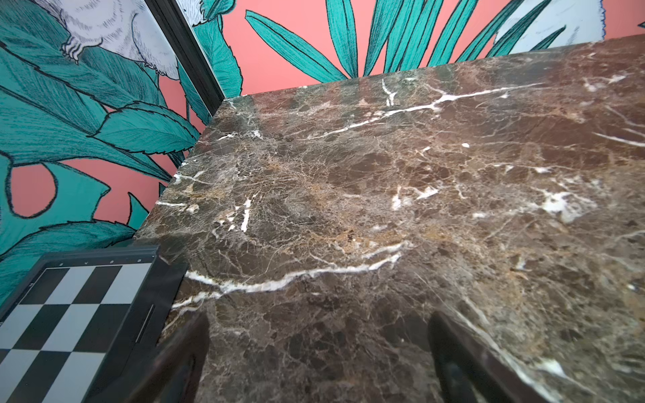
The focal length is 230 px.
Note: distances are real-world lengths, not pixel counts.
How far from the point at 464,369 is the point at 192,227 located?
0.807ft

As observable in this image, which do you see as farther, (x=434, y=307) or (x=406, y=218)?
(x=406, y=218)

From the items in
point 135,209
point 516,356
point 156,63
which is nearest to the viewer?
point 516,356

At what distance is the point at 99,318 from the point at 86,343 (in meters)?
0.014

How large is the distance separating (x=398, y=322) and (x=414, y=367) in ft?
0.077

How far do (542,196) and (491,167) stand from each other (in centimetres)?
4.2

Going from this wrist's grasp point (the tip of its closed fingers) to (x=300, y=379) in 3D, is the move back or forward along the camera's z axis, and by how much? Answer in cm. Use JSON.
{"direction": "forward", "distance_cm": 4.8}

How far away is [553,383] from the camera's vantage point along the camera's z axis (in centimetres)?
11.8

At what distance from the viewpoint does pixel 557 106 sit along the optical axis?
235 mm

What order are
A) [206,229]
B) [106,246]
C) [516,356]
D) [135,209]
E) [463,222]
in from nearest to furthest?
[516,356]
[463,222]
[206,229]
[106,246]
[135,209]

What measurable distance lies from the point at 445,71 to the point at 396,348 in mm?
339

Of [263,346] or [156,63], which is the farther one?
[156,63]

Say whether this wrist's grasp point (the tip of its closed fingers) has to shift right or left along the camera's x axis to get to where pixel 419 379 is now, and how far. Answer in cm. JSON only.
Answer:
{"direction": "right", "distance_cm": 6.0}

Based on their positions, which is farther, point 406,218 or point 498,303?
point 406,218

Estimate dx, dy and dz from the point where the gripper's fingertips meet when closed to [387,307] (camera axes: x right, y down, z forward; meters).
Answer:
(0.050, 0.022, 0.062)

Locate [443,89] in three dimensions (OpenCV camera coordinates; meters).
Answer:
(0.167, -0.128, 0.296)

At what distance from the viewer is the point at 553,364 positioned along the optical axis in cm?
12.2

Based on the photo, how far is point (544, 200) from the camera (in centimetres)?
17.9

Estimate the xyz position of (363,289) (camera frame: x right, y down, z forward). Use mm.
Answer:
(35, 66, 166)

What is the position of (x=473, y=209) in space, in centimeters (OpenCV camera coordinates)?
(13.1, 1.2, 18.6)

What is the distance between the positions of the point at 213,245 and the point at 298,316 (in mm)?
110

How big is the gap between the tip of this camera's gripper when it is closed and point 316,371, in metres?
0.072

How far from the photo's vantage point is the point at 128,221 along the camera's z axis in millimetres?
293

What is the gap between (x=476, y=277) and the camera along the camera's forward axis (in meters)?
0.156

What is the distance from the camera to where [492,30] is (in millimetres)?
328

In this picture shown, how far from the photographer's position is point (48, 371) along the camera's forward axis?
13.9cm

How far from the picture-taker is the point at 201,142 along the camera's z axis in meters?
0.345
